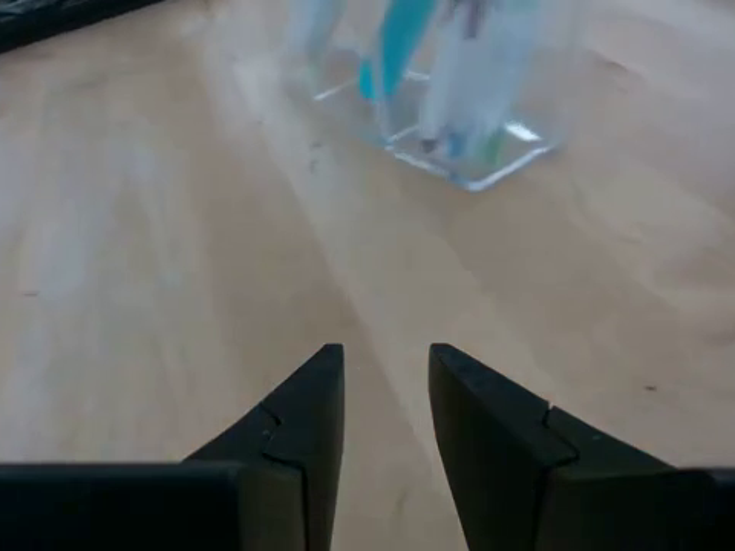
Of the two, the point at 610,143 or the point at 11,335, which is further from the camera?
the point at 610,143

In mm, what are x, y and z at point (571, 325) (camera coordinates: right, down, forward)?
(67, 16, 168)

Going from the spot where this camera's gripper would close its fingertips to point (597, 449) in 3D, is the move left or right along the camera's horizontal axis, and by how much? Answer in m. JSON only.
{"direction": "right", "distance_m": 0.025}

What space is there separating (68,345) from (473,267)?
0.165m

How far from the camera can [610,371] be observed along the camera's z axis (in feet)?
0.510

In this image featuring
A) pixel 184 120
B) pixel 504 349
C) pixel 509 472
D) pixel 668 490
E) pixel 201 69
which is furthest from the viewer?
pixel 201 69

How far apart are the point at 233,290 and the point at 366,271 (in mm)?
55

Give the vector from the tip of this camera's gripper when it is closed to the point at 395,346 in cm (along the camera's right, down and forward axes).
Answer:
(0.6, 0.6, 6.3)

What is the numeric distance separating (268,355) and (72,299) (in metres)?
0.103

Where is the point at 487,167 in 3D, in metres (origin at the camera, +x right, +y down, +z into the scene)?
(0.054, -0.049, 0.230)

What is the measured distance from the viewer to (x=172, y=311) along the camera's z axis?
19.8cm

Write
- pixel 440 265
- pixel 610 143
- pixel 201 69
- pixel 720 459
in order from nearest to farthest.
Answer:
pixel 720 459 → pixel 440 265 → pixel 610 143 → pixel 201 69

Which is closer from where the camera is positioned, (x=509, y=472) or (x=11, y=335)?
(x=509, y=472)

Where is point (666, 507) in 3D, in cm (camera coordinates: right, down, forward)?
(2.4, 1.9, 4.1)

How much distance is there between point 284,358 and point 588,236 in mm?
124

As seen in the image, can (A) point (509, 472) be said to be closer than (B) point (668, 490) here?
No

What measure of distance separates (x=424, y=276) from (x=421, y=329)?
0.025 m

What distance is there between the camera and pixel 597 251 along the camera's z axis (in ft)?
0.616

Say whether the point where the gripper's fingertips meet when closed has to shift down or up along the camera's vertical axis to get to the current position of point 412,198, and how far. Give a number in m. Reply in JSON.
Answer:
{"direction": "up", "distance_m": 0.053}

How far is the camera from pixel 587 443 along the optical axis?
0.065 m

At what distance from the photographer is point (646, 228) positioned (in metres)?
0.192

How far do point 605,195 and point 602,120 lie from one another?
0.181 feet

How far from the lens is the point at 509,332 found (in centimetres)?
17.0

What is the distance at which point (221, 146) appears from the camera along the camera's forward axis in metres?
0.279

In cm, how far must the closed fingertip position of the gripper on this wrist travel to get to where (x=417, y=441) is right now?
5.1

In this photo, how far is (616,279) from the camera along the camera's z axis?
0.179m

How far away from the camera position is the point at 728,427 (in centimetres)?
14.0
